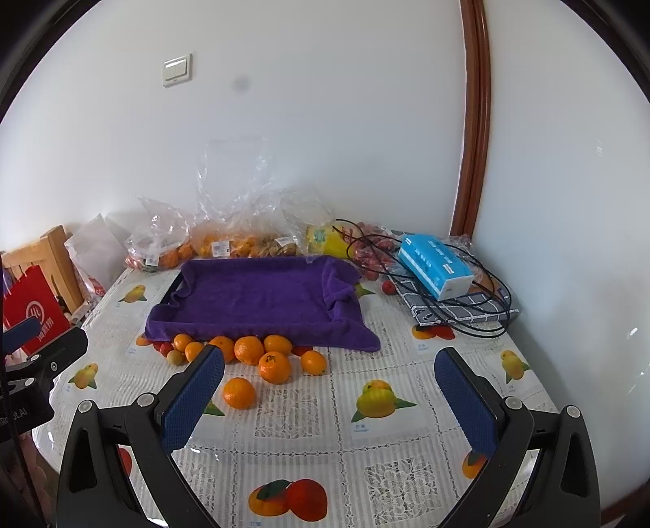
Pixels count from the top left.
Please report the distance between the lens and point (158, 364). (Unit: cm) A rough figure will do. Tell me briefly.

About 31 cm.

From the camera's viewpoint, is point (257, 476) closer in than point (262, 335)?

yes

which is deeper point (392, 425) or point (297, 463)
Tell me briefly.

It's point (392, 425).

What's the range from the camera to point (139, 155)? (Unit: cm) A rough figure will do. Tell me briefly.

Point (139, 155) sits about 50 cm away.

Find the depth of point (419, 466). (Unit: cm) A rough figure will do. Tell me briefly.

Depth: 21 cm.

How long would a straight line from point (419, 466) to point (158, 364) be? (Unit: cm) A rough figure will do. Tell me briefly.

About 39 cm.

